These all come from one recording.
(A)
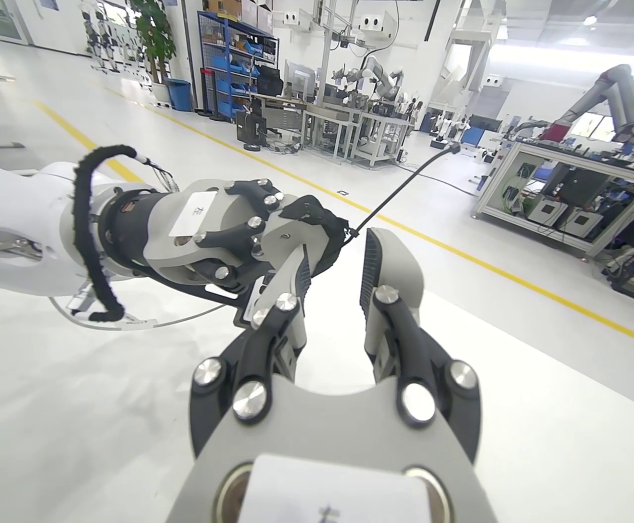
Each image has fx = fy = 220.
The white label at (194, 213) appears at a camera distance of 143 mm.
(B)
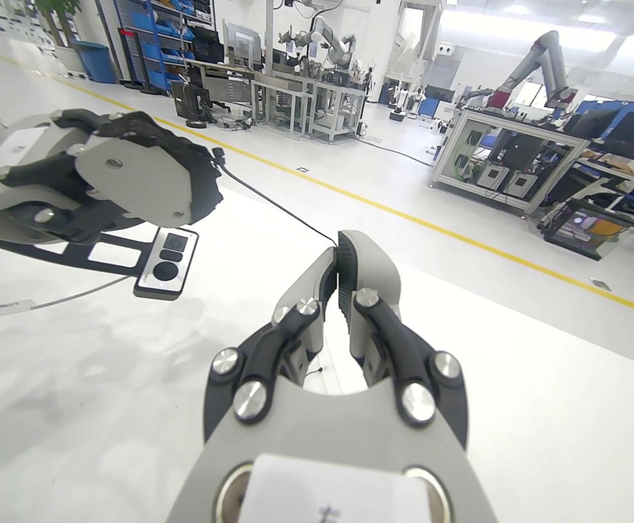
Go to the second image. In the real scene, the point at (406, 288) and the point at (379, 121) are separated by 6005 mm, point to point.
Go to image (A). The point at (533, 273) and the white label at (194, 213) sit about 2615 mm from each other.
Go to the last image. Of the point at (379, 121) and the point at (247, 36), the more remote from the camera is the point at (379, 121).
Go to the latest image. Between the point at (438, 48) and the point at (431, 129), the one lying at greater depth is the point at (431, 129).
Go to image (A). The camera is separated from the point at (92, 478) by 176 mm.
